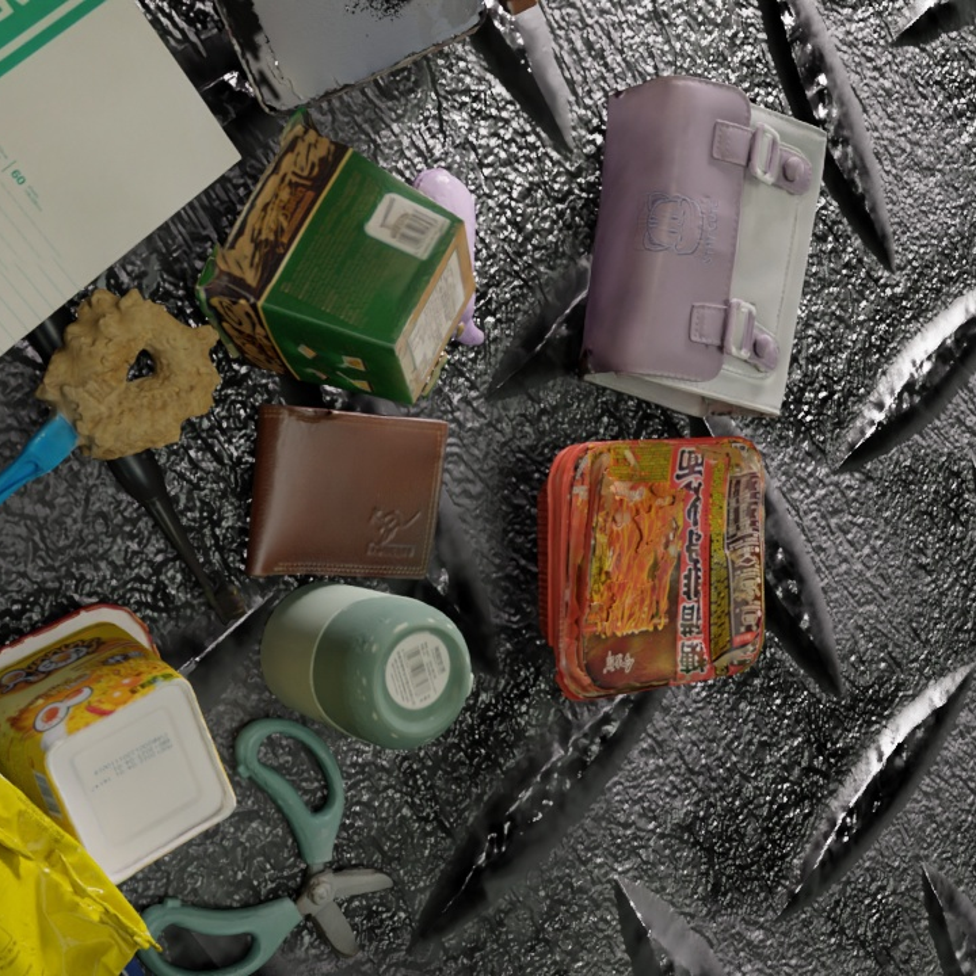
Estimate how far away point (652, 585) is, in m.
0.783
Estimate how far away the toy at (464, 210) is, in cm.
75.4
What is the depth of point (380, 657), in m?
0.668
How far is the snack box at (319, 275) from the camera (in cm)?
65.5
